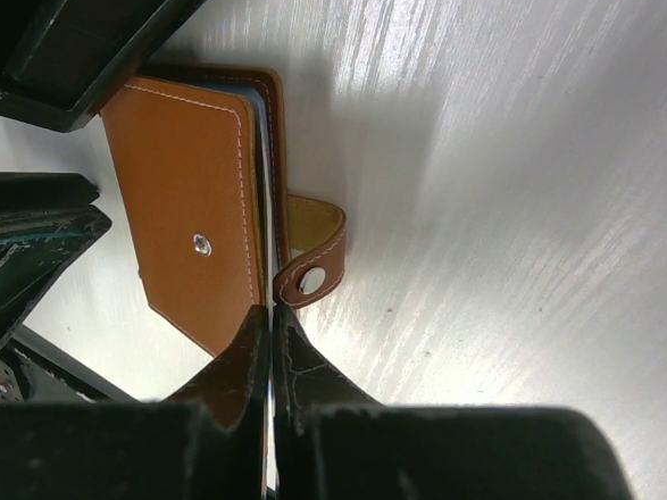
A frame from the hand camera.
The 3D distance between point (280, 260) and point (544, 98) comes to 8.8 cm.
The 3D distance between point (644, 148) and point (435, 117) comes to 4.7 cm.
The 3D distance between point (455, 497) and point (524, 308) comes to 13.1 cm.
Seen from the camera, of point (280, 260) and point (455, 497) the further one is point (280, 260).
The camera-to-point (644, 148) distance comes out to 11.9 cm.
